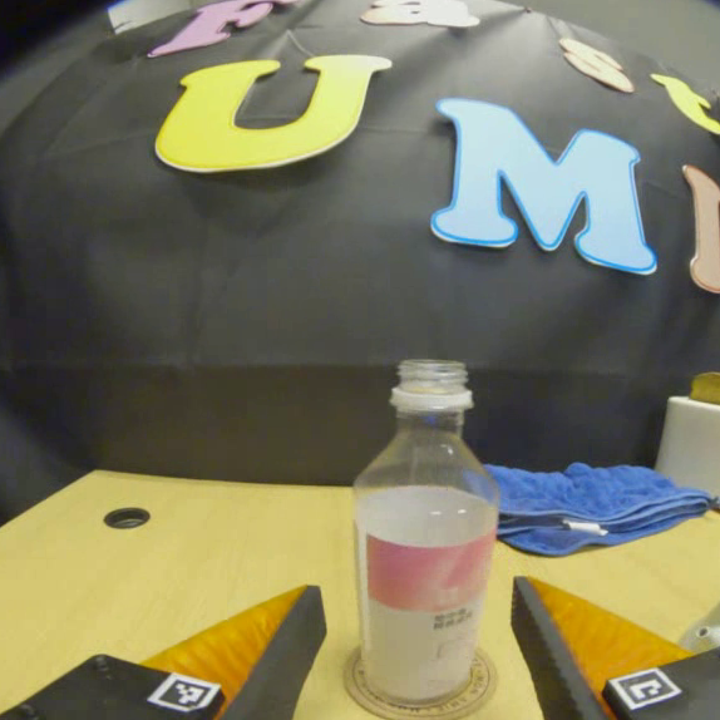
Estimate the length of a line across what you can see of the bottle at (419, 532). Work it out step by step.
True span ≈ 5.3 cm
Edge pixels: (356, 532), (494, 532)
Apparent span = 494 − 356 = 138 px
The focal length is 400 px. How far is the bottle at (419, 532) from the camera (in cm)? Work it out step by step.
Depth = focal length × true span / apparent span = 400 × 5.3 / 138 = 15.4 cm
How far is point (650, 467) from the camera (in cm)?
61.6
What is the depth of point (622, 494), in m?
0.464
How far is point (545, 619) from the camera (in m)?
0.109
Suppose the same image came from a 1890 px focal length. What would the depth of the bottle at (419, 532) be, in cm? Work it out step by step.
Depth = focal length × true span / apparent span = 1890 × 5.3 / 138 = 72.6 cm
